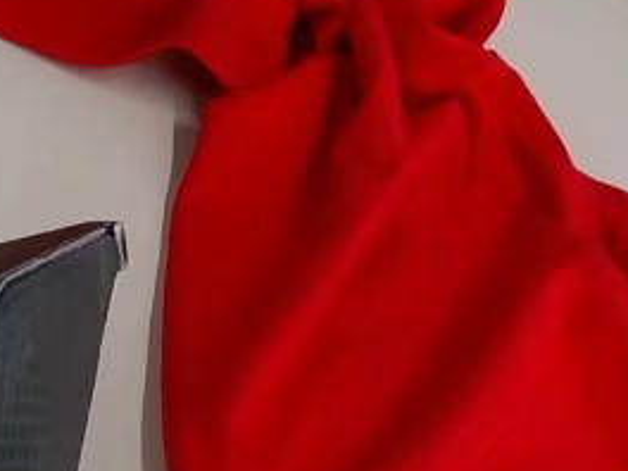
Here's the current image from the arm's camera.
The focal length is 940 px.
Measured from the camera, the spot at (541, 158) is 31.2 centimeters away.
The spot at (115, 158) sits 23.5 centimeters from the camera.
From the spot at (181, 419) to the spot at (115, 158) it is 8.0 centimeters.
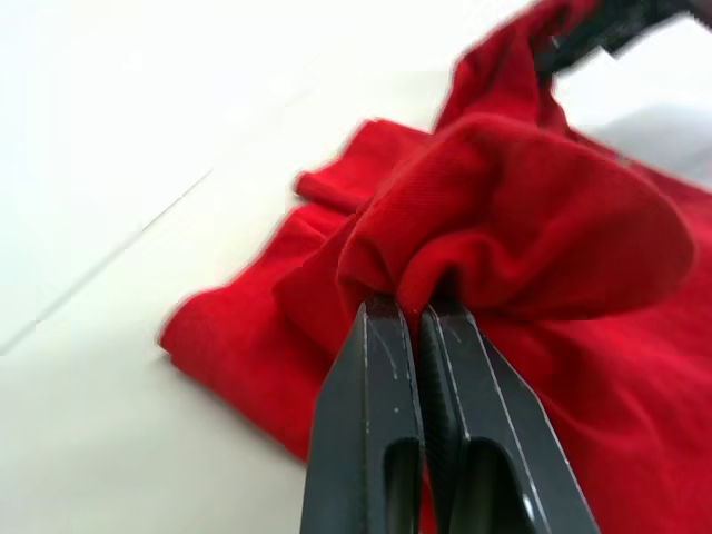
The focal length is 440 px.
Measured from the camera, the spot at (513, 215) is 8.5 centimeters away.
The spot at (267, 441) sits 12.8 centimeters from the camera.
From the spot at (259, 404) to the spot at (527, 128) it is 10.4 centimeters.
